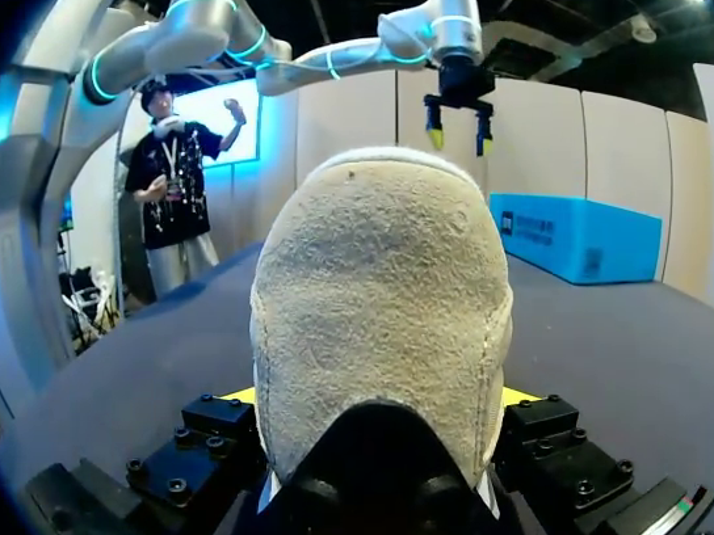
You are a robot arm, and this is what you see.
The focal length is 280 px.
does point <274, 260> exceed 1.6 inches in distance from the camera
yes
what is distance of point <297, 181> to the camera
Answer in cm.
196.6 centimeters
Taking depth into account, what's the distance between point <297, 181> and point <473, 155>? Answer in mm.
1276 millimeters
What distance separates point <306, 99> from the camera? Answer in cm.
174.2 centimeters
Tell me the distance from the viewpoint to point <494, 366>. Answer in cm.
5.7 centimeters
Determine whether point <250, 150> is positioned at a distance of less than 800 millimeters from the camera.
no
